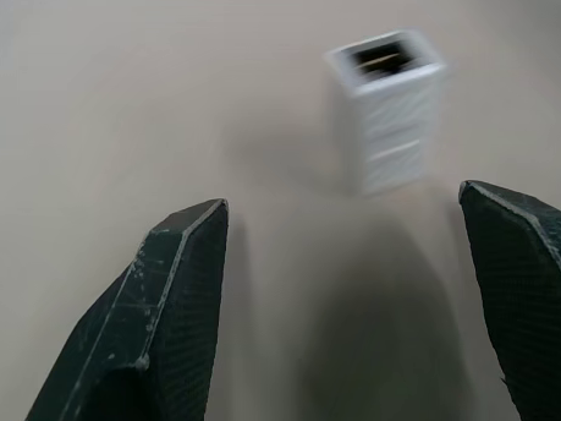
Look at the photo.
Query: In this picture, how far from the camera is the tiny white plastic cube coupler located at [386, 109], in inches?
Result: ~4 in
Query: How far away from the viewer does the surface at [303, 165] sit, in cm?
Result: ~12 cm
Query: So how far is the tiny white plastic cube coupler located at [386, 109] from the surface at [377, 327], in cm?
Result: ~4 cm
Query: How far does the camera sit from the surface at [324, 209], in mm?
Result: ~116 mm
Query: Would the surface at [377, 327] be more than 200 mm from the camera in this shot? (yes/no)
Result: no
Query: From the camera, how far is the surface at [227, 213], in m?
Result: ~0.11 m
